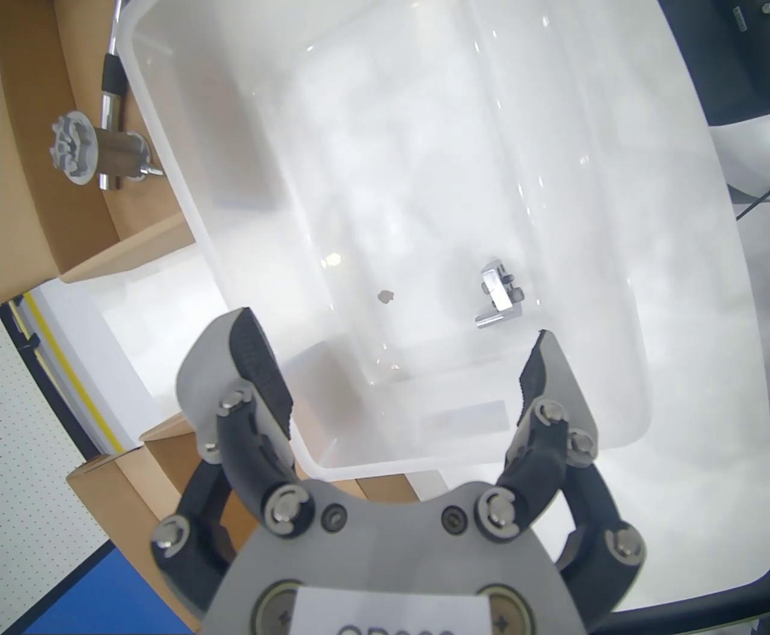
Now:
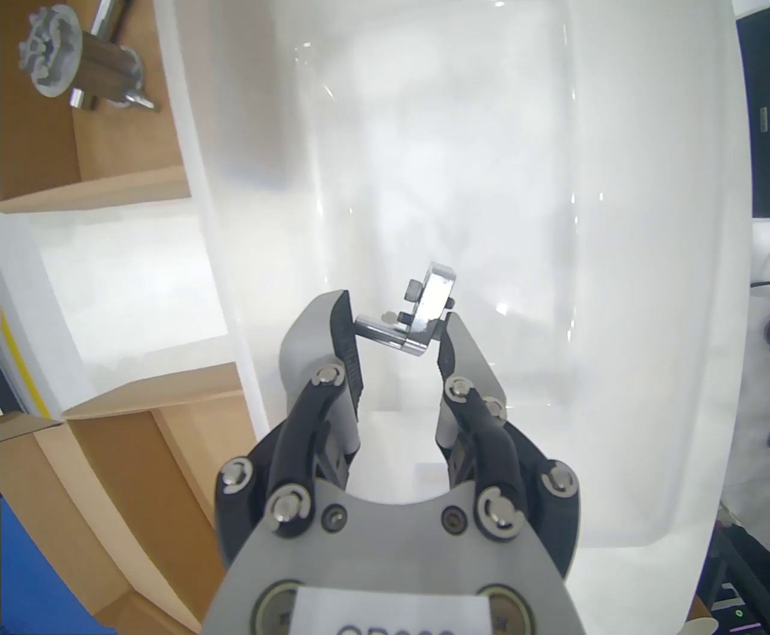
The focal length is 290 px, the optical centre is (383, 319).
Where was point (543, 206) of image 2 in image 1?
[495, 161]
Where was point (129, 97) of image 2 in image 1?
[143, 171]
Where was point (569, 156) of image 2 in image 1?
[507, 108]
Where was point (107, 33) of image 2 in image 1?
[114, 125]
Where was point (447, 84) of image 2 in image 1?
[382, 82]
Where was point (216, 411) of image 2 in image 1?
hidden
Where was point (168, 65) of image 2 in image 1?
[154, 136]
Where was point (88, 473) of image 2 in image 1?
[168, 487]
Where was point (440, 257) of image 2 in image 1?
[414, 233]
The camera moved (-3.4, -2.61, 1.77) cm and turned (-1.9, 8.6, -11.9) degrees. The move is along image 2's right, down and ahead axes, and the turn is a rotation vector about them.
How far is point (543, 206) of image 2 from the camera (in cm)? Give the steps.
Match in image 1: (495, 161)
Lens distortion: small
With the camera's turn undone = (495, 161) rotated by (1.9, -8.6, 11.9) degrees = (479, 178)
Disparity in x = 479 - 543 = -64 px
Pixels from centre = 479 - 383 = 96 px
Depth = (focal length * move right - pixels from centre * move ahead) / disparity = (290 * (-3.4) - 96 * 1.77) / (-64) = (-986 - 169.92) / (-64) = -1155.92 / (-64) = 18.1 cm
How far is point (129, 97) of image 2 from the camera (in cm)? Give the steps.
Match in image 1: (143, 171)
Lens distortion: too large to triangulate
Depth by eye ~ 19.6 cm
